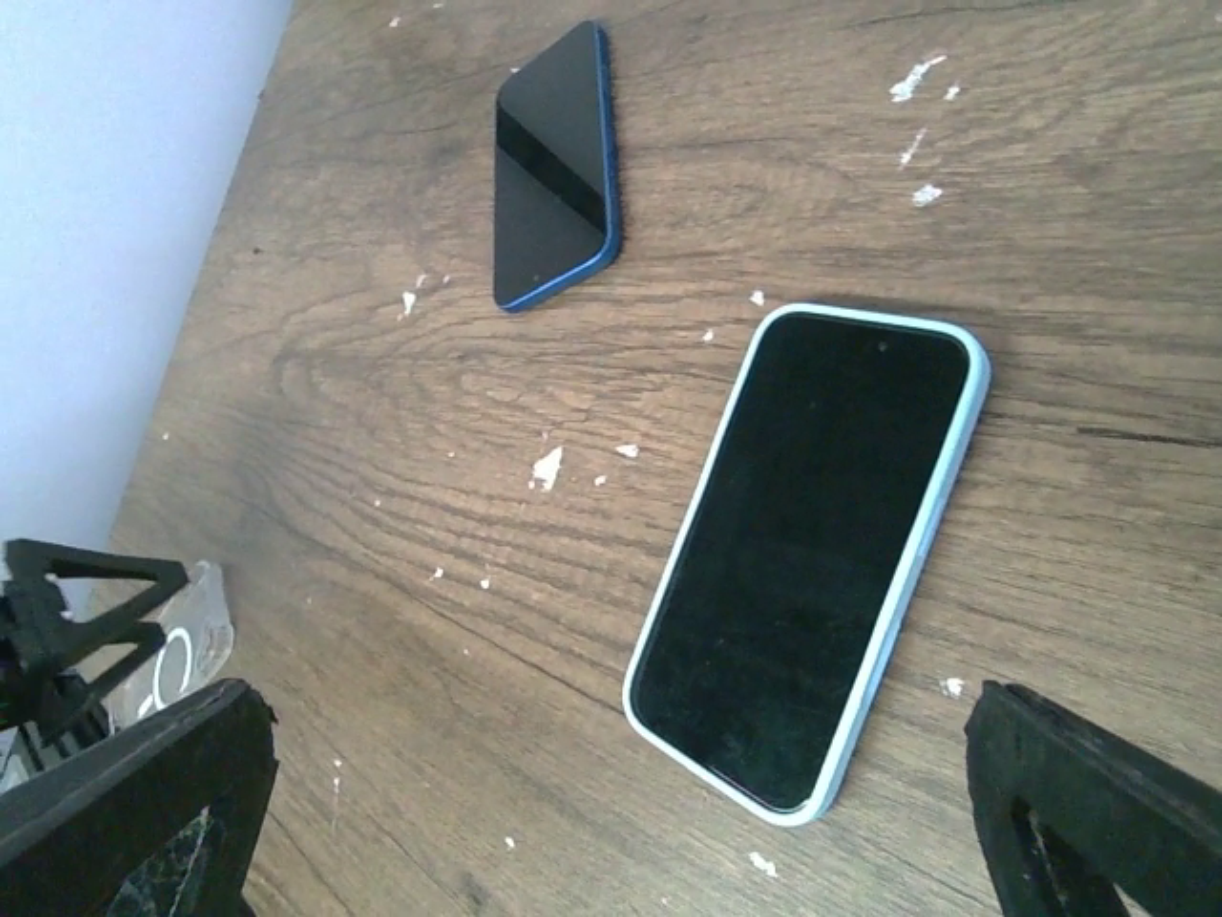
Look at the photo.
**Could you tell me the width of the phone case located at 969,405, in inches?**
A grasp on the phone case located at 969,405 requires a jaw opening of about 3.0 inches.

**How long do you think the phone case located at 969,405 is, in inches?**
End to end, the phone case located at 969,405 spans about 5.9 inches.

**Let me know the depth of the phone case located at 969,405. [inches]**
Measured from the camera, the phone case located at 969,405 is 8.0 inches away.

